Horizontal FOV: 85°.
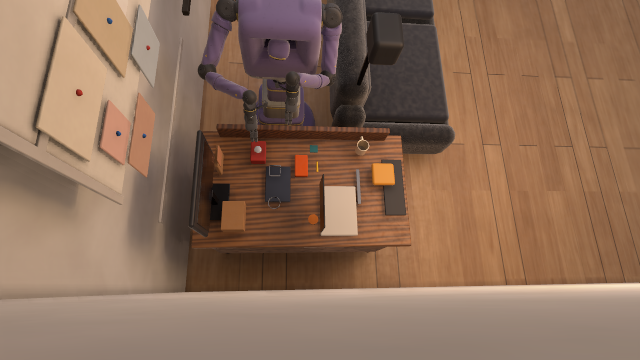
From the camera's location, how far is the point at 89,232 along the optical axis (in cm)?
131.5

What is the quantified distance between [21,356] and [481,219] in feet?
10.805

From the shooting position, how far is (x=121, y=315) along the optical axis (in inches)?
8.04

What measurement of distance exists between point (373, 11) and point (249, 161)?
179.9 cm

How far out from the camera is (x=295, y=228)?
80.64 inches

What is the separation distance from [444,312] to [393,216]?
1997mm

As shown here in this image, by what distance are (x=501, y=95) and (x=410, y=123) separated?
132.4cm

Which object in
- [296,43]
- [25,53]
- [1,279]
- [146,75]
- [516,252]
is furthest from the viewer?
[516,252]

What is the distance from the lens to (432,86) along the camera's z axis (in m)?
2.794

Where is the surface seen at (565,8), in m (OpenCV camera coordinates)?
(2.700, -1.886, 3.843)

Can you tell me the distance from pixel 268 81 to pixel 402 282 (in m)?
1.839

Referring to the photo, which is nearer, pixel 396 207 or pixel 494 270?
pixel 396 207

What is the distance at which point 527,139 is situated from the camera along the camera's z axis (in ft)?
10.822

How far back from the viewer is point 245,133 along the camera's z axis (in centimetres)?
212.5

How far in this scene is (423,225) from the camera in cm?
294.6

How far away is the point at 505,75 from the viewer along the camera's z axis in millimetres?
3493

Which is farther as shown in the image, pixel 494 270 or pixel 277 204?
pixel 494 270

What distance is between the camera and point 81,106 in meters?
0.926

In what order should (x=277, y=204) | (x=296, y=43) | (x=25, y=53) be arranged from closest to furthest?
(x=25, y=53), (x=296, y=43), (x=277, y=204)

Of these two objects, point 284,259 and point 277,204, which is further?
point 284,259

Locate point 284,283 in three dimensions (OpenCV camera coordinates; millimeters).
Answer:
(-274, 798, 2696)

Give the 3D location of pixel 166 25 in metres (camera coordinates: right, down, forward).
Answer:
(-0.939, -0.946, 2.139)

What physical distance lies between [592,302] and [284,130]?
6.370ft
